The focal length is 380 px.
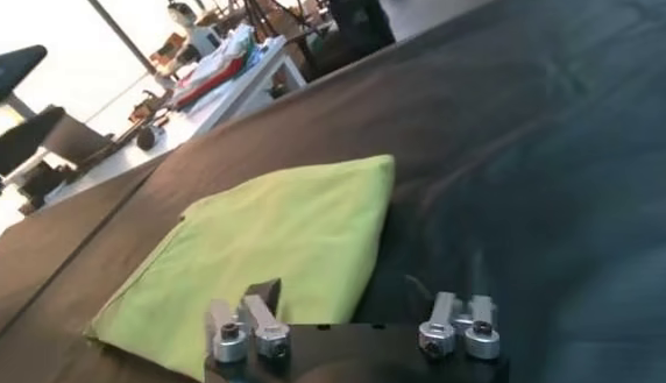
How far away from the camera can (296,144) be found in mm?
487

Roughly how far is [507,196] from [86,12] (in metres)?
4.60

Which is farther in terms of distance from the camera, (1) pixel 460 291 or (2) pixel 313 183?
(2) pixel 313 183

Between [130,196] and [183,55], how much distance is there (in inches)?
92.01

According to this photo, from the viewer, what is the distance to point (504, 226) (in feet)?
0.74

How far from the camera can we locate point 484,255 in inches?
8.59

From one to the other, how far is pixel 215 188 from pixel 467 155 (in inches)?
14.35

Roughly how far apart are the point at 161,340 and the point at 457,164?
27.7cm

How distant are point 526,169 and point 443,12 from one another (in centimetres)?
313.9

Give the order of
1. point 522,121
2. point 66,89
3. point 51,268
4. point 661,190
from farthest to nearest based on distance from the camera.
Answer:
point 66,89 > point 51,268 > point 522,121 > point 661,190

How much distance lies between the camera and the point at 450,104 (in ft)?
1.17

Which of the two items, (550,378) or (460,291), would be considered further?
(460,291)

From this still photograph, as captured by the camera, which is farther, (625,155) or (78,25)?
(78,25)

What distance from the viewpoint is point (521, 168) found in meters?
0.25

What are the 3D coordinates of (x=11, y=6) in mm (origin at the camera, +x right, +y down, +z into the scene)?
(-2758, -1584, 3220)

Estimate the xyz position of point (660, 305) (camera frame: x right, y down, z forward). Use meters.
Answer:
(0.133, 0.046, 0.156)

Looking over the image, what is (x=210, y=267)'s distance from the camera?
34.0 centimetres

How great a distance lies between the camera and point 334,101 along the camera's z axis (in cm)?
52.2

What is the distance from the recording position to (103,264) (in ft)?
1.85

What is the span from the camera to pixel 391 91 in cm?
44.8

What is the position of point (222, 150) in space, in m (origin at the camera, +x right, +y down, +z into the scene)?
(-0.187, -0.069, 0.646)

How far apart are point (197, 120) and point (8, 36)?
3450 mm

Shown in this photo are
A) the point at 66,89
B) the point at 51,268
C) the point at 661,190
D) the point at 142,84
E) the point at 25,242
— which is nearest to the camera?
the point at 661,190
